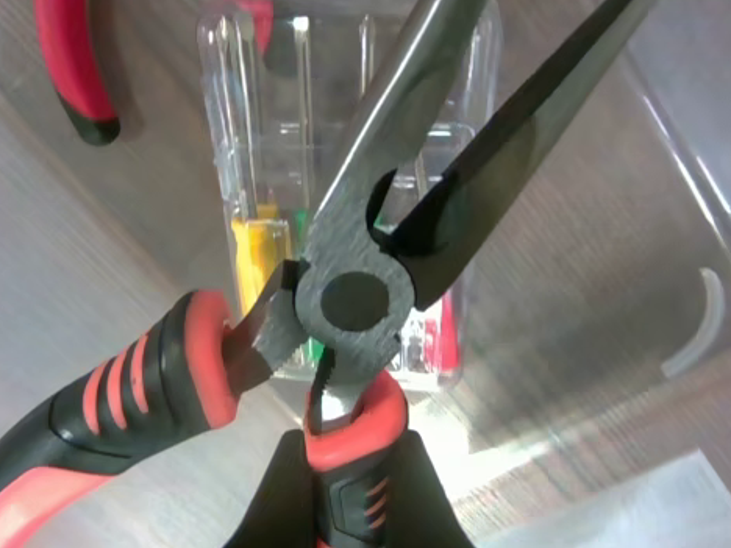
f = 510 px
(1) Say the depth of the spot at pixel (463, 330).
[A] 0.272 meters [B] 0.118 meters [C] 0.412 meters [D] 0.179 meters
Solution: [D]
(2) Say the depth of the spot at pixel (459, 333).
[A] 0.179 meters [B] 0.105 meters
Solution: [A]
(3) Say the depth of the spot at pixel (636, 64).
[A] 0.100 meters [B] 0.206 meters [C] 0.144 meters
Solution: [C]
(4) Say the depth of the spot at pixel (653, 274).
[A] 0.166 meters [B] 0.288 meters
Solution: [A]
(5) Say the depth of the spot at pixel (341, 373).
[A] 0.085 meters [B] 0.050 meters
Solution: [A]
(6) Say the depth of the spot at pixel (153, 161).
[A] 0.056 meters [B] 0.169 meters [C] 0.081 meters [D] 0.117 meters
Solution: [B]
